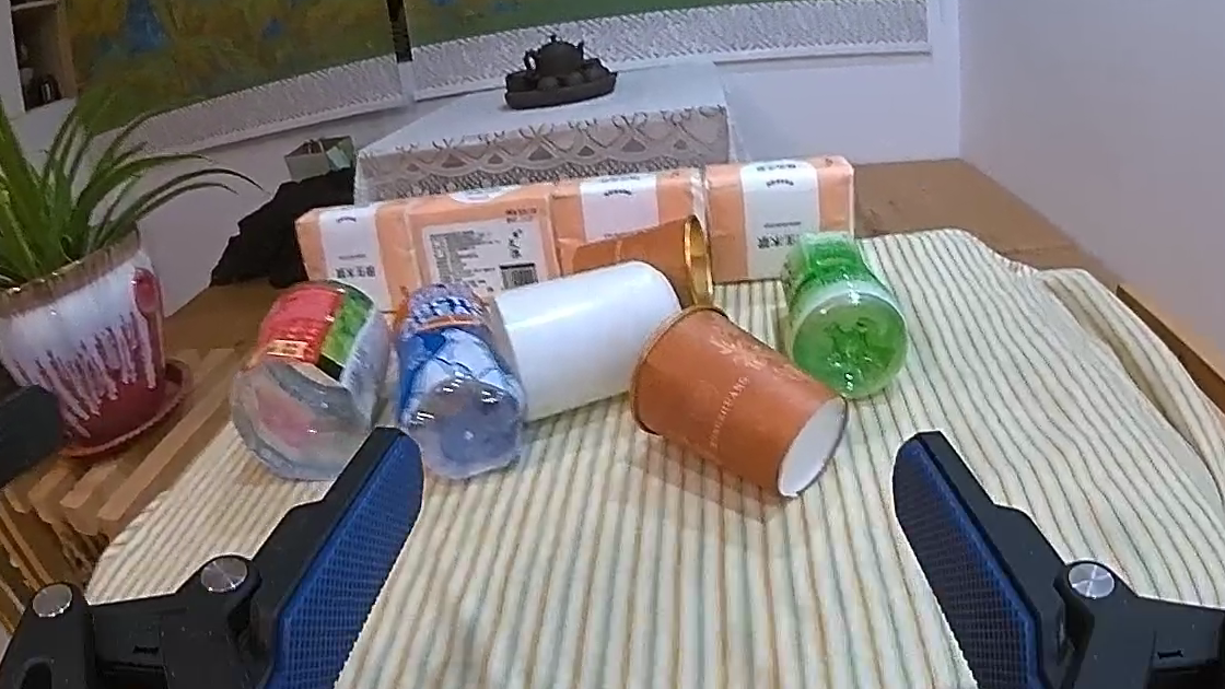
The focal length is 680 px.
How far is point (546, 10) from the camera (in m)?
1.753
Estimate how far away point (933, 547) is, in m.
0.095
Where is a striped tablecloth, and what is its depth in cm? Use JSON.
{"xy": [652, 587], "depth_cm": 25.2}
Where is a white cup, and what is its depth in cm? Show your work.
Position in the image: (586, 336)
Edge pixels: (510, 359), (679, 307)
Size in the image = √((679 - 510)² + (359 - 307)²) = 177 px
True size ≈ 9.7 cm
Depth = focal length · true size / size in the image = 680 · 9.7 / 177 = 37.3 cm
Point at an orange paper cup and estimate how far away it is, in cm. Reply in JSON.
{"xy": [734, 398], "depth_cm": 28.8}
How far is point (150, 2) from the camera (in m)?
1.717
